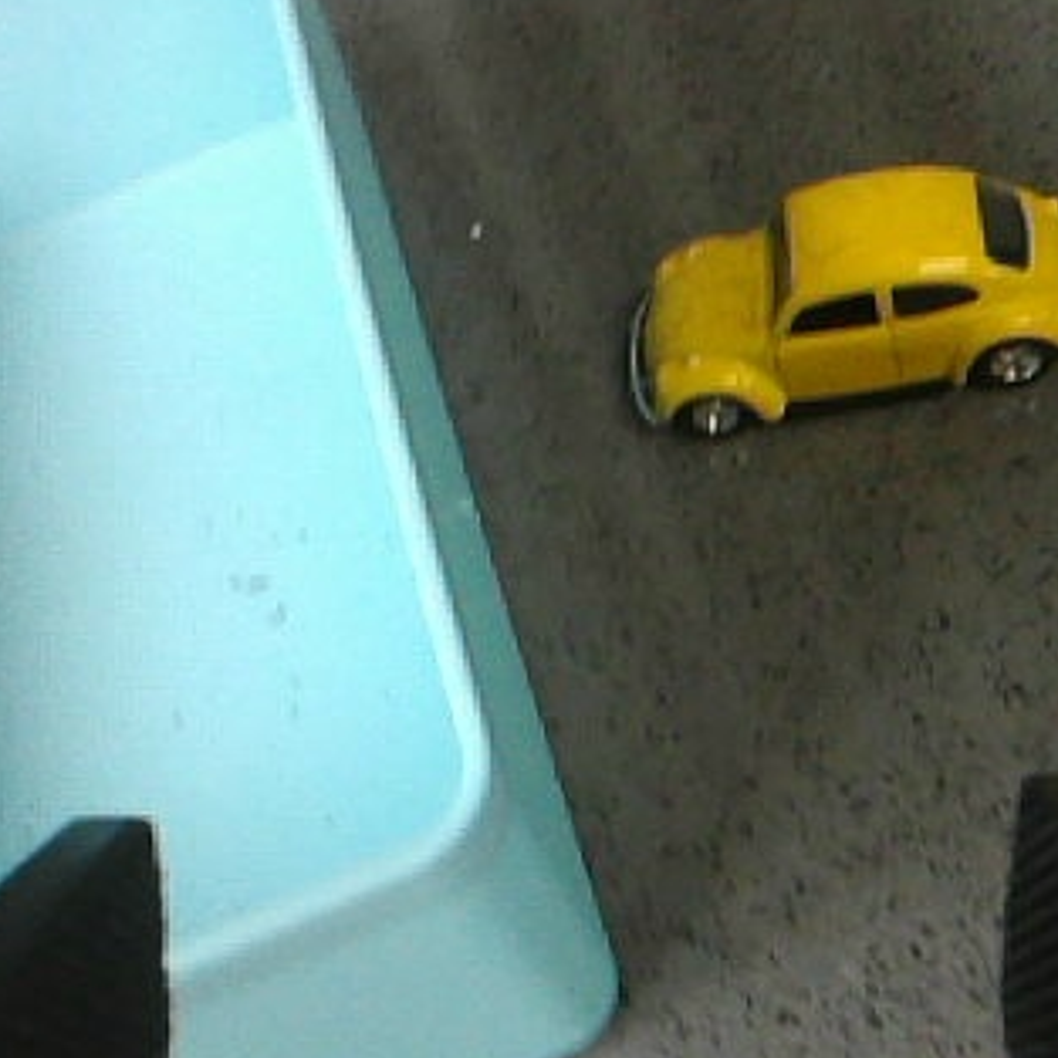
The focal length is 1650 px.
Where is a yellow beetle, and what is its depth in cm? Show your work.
Location: (904, 275)
Edges: (847, 178), (884, 391)
Span in the image = √((884 − 847)² + (391 − 178)²) = 216 px
Real span ≈ 5.0 cm
Distance from the camera = focal length × real span / span in the image = 1650 × 5.0 / 216 = 38.2 cm
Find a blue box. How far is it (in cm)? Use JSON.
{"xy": [8, 488], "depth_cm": 45.0}
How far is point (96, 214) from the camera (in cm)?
50.7
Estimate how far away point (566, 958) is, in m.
0.281
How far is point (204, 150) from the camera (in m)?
0.509
